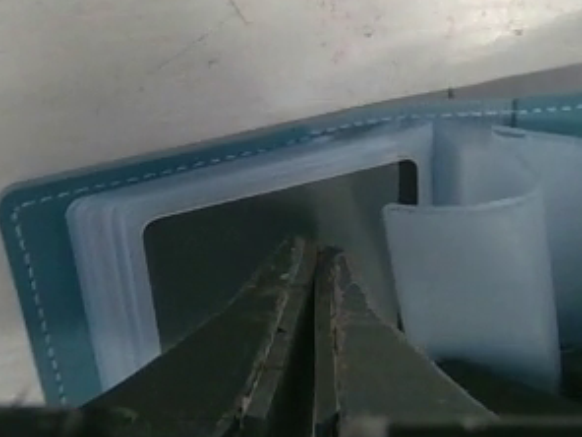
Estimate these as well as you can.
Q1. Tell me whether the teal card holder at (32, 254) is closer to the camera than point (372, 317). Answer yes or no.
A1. no

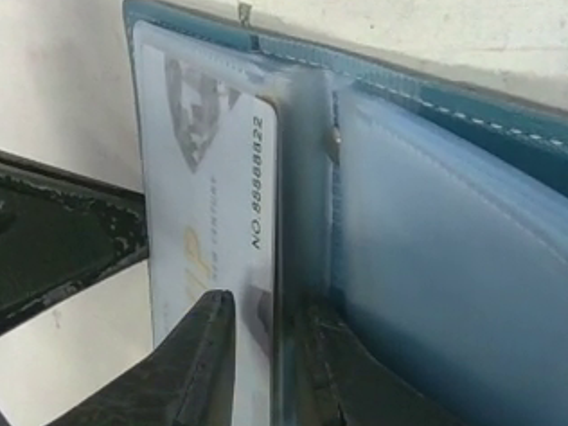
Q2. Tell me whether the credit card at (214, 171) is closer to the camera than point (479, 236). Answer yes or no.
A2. no

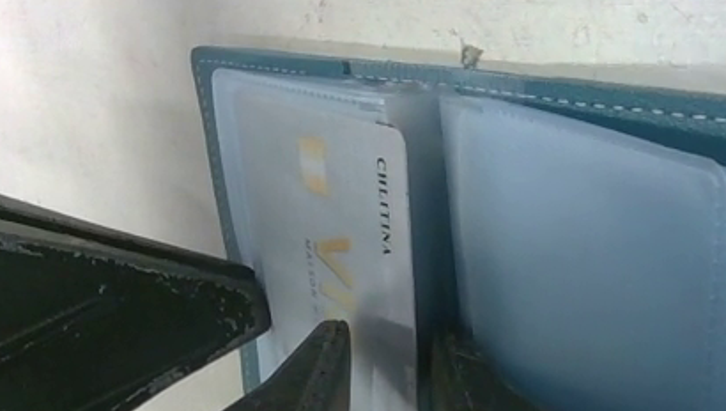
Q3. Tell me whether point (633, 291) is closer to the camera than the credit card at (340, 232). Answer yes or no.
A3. yes

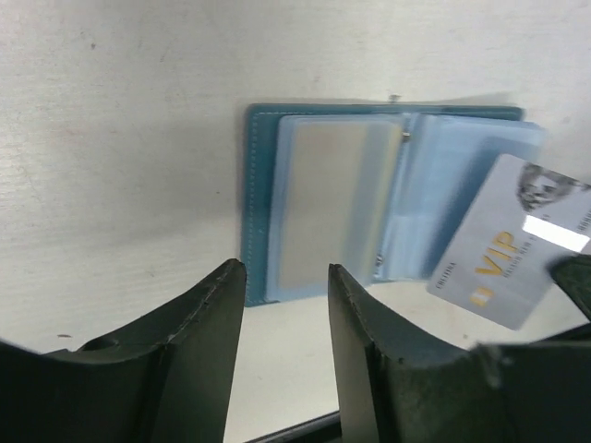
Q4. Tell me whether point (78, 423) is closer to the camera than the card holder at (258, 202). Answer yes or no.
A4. yes

